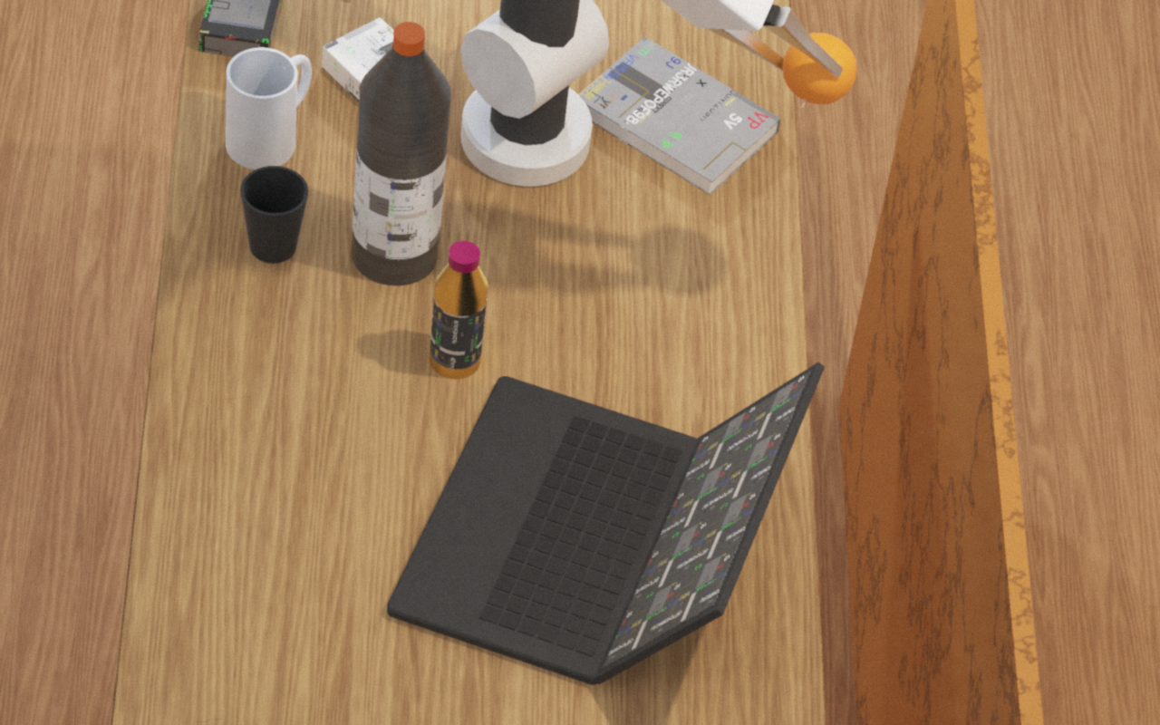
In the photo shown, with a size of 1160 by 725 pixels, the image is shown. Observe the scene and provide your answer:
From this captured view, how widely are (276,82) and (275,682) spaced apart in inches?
27.80

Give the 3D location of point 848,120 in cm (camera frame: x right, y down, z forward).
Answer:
(36.2, -32.5, 480.8)

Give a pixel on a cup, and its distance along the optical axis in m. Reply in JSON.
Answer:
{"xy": [274, 211], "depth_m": 3.586}

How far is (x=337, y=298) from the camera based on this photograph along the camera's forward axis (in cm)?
355.3

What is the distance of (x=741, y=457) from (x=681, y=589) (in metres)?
0.16

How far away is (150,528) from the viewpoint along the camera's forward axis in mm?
3349

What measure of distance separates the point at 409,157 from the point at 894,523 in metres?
0.84

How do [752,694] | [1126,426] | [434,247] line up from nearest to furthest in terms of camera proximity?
[752,694] → [434,247] → [1126,426]

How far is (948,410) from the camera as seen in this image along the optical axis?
3.65m

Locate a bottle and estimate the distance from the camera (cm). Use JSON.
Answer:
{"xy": [401, 162], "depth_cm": 343.4}

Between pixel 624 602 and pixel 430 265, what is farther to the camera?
pixel 430 265

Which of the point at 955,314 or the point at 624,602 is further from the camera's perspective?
the point at 955,314

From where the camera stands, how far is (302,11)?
150.02 inches

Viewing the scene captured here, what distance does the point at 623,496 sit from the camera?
3406 mm

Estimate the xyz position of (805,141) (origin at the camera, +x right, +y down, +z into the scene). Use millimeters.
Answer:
(301, -295, 4776)

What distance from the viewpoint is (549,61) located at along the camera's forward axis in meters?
3.56

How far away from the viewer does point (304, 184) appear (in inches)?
139.24

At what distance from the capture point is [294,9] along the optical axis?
3.81 metres

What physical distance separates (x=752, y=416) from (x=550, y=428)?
208 mm
